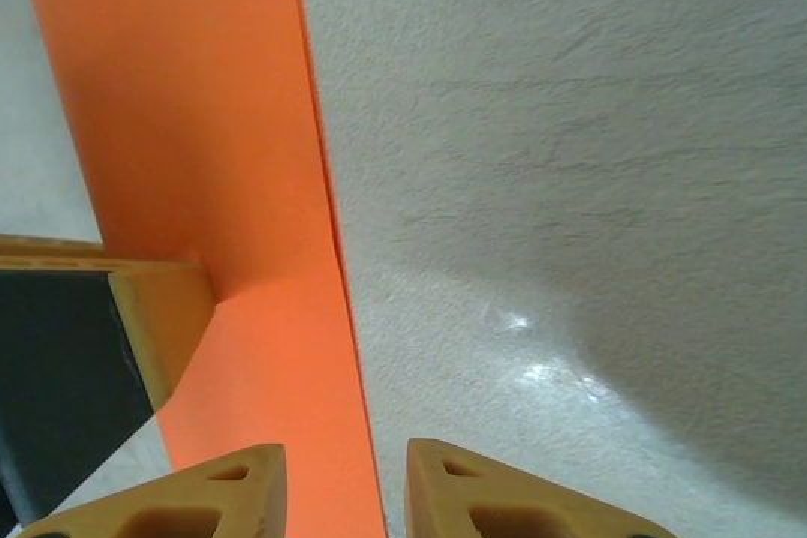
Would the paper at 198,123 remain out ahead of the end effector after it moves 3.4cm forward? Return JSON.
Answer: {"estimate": true}
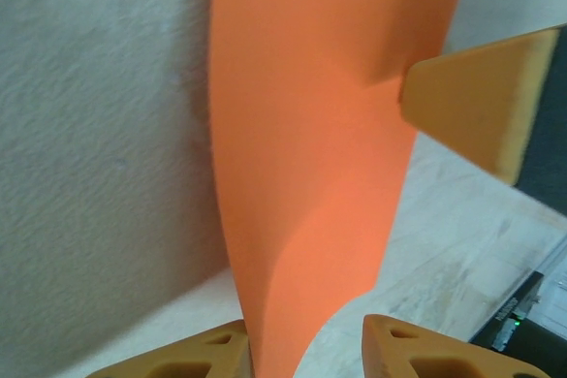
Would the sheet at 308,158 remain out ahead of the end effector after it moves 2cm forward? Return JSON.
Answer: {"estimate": true}
